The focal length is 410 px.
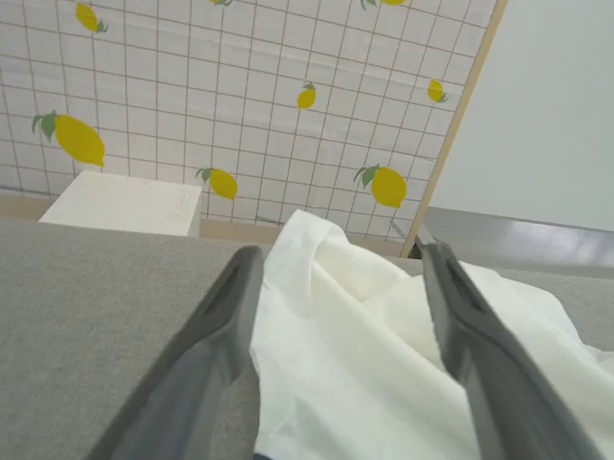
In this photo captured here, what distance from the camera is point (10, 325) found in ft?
0.755

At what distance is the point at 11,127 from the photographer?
0.751m

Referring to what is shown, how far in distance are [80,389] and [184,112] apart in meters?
0.637

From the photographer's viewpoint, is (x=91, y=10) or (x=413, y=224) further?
(x=413, y=224)

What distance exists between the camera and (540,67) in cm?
94.0

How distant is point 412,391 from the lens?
0.229 meters

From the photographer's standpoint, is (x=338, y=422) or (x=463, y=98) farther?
(x=463, y=98)

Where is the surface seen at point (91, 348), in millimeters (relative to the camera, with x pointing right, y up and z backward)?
(-116, -64, -225)

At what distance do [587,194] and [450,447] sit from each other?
1207mm

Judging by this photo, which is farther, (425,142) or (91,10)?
(425,142)

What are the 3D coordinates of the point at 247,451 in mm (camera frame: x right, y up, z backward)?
(-28, -103, -193)

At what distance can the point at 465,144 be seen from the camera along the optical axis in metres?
1.037

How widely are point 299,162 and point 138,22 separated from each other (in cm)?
35.9

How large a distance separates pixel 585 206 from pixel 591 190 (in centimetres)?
5.3

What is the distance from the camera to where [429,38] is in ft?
2.340

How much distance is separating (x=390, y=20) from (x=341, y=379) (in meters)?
0.647

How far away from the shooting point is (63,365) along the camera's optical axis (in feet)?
0.701

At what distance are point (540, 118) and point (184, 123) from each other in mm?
853

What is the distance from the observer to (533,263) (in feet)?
3.929

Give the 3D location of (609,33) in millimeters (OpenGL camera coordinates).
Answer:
(695, 456, -904)

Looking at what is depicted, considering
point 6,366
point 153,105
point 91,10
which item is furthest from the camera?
point 153,105

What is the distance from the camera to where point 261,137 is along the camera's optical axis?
31.26 inches

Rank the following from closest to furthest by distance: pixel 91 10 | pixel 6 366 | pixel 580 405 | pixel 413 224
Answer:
pixel 6 366, pixel 580 405, pixel 91 10, pixel 413 224
